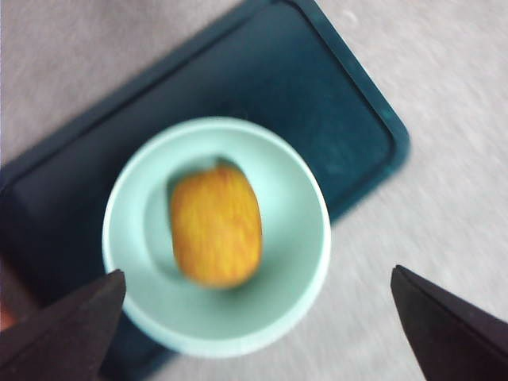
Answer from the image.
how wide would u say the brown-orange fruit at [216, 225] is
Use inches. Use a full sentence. The real width of the brown-orange fruit at [216, 225] is roughly 2.1 in.
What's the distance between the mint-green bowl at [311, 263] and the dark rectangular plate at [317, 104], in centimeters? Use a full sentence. The direct distance between the mint-green bowl at [311, 263] and the dark rectangular plate at [317, 104] works out to 12.0 cm.
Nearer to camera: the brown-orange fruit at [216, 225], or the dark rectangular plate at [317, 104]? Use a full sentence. From the camera's viewpoint, the closer of the brown-orange fruit at [216, 225] and the dark rectangular plate at [317, 104] is the brown-orange fruit.
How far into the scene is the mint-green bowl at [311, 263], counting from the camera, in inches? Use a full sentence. From where the picture was taken, the mint-green bowl at [311, 263] is about 8.4 in away.
